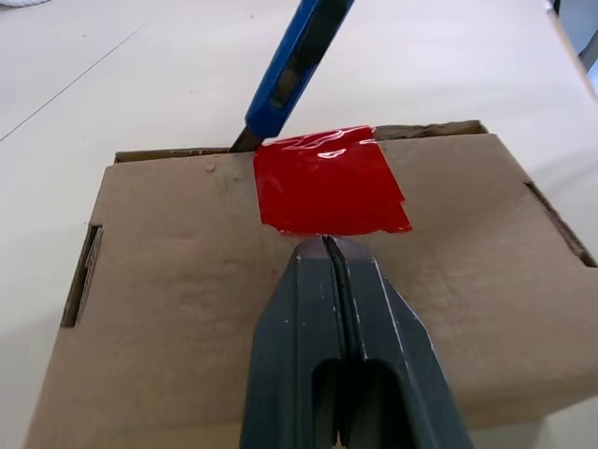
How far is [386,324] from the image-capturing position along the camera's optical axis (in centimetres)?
6.3

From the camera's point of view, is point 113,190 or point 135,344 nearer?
point 135,344

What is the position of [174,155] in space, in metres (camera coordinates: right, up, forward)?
(-0.045, 0.026, 0.137)

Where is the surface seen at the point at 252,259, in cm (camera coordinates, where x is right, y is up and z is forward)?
(-1.2, -0.9, 10.2)

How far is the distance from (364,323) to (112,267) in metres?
0.07

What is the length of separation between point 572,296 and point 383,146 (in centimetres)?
7.2

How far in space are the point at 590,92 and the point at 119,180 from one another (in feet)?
1.21

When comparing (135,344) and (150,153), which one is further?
(150,153)

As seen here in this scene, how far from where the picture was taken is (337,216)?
0.367 ft

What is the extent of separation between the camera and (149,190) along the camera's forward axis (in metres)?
0.12

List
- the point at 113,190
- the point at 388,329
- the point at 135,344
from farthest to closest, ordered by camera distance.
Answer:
the point at 113,190, the point at 135,344, the point at 388,329

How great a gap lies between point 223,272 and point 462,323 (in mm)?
62

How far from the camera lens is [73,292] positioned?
3.81 inches

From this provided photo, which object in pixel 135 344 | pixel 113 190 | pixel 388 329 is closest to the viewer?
pixel 388 329

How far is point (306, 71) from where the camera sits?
0.12 meters

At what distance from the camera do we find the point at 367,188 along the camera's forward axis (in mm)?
119

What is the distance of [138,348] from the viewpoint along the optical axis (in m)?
0.09

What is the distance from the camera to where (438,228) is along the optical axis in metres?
0.11

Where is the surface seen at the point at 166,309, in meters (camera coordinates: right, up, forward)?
(-0.032, -0.021, 0.093)

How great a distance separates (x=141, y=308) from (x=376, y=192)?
0.08 m

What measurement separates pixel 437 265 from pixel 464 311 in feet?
0.05

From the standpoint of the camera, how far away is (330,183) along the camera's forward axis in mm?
120

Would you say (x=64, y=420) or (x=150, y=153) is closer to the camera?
(x=64, y=420)
